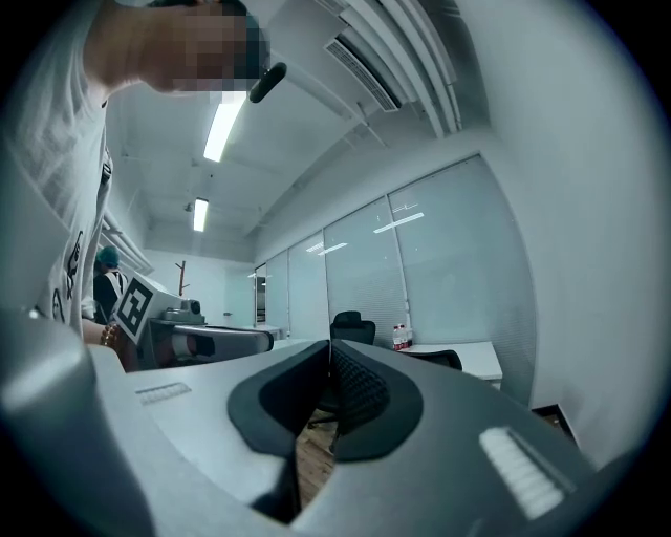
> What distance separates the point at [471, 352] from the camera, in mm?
Around 837 mm.
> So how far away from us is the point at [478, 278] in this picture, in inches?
The depth is 40.9 in.
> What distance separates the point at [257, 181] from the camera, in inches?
Maybe 99.3 in.
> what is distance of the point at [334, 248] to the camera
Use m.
Roughly 2.259 m from the viewpoint.
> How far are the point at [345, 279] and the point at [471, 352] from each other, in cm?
I'd say 154.3 cm.
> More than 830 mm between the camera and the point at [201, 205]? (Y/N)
Y
